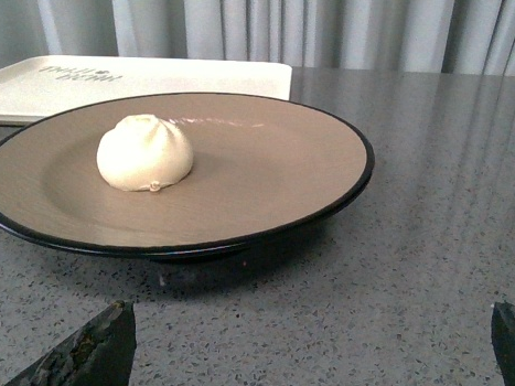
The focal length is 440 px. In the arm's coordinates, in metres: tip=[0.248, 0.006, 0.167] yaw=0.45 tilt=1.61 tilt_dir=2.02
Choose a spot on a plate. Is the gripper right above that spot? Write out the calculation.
Plate: at (279, 167)
Where the gripper would land: below the picture
Gap right in the picture: about -0.001 m
Gap up in the picture: about 0.195 m
Picture right, in the arm's axes = (cos(yaw), sin(yaw)) = (cos(0.45), sin(0.45)) = (0.900, 0.435)
Picture up, in the arm's axes = (-sin(yaw), cos(yaw)) = (-0.435, 0.900)
Move = gap right * picture right + gap up * picture up = -0.001 * (0.900, 0.435) + 0.195 * (-0.435, 0.900) = (-0.086, 0.175) m
Target = tip + move = (0.248, 0.006) + (-0.086, 0.175) = (0.162, 0.181) m
Distance to move = sqrt((-0.086)^2 + 0.175^2) = 0.195 m
Lined up (within 0.02 m)? 0.195 >= 0.02, so no
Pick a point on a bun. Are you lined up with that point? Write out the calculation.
Bun: at (145, 151)
Where the gripper would land: below the picture
Gap right in the picture: about -0.078 m
Gap up in the picture: about 0.159 m
Picture right, in the arm's axes = (cos(yaw), sin(yaw)) = (cos(0.45), sin(0.45)) = (0.900, 0.435)
Picture up, in the arm's axes = (-sin(yaw), cos(yaw)) = (-0.435, 0.900)
Move = gap right * picture right + gap up * picture up = -0.078 * (0.900, 0.435) + 0.159 * (-0.435, 0.900) = (-0.139, 0.109) m
Target = tip + move = (0.248, 0.006) + (-0.139, 0.109) = (0.109, 0.115) m
Distance to move = sqrt((-0.139)^2 + 0.109^2) = 0.177 m
Lined up (within 0.02 m)? 0.177 >= 0.02, so no
